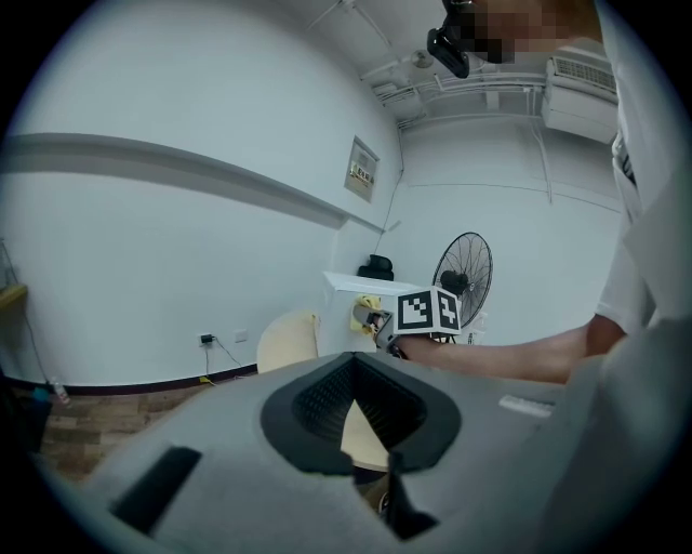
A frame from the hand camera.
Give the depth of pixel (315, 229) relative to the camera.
Approximately 1370mm.
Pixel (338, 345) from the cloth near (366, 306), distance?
Approximately 152mm.
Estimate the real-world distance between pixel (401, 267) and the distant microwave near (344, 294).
Approximately 1648mm.
